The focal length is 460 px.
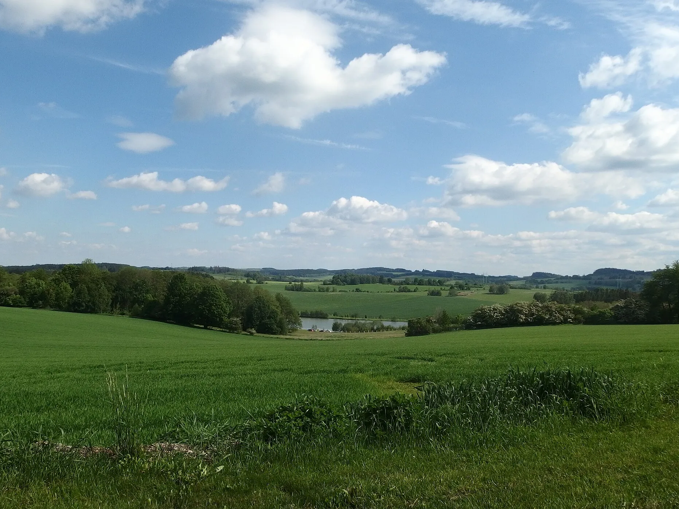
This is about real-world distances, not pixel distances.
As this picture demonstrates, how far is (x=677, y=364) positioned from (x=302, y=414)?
44.5 feet

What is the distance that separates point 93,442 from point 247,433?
280 centimetres

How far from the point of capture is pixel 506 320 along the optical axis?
79.4m

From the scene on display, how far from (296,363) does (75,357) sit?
17.4m

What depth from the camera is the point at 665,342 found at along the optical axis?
2788 centimetres

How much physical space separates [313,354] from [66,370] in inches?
591

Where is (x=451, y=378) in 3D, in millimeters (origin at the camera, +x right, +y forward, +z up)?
(3453, 13947, -3824)

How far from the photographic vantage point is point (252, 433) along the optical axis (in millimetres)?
6919

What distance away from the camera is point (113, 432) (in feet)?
27.6

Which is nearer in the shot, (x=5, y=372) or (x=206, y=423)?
(x=206, y=423)

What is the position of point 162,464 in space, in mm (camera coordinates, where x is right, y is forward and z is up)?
(-2191, 5666, -2606)

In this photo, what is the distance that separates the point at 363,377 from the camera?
16.8m

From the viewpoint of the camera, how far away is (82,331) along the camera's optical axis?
191 feet

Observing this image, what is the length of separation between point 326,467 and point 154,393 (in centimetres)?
932

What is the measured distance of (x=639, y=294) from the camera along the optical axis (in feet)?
243

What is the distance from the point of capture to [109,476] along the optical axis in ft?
18.3

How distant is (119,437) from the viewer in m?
6.19

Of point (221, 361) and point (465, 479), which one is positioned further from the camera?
point (221, 361)

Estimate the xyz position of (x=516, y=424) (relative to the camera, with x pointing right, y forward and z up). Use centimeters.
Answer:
(289, 742, -277)

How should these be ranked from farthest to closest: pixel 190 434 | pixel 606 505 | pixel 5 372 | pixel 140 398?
1. pixel 5 372
2. pixel 140 398
3. pixel 190 434
4. pixel 606 505

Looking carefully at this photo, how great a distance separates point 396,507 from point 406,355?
21003 mm

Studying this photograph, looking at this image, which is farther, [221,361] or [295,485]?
[221,361]

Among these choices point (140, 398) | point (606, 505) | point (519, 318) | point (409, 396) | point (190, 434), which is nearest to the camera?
point (606, 505)
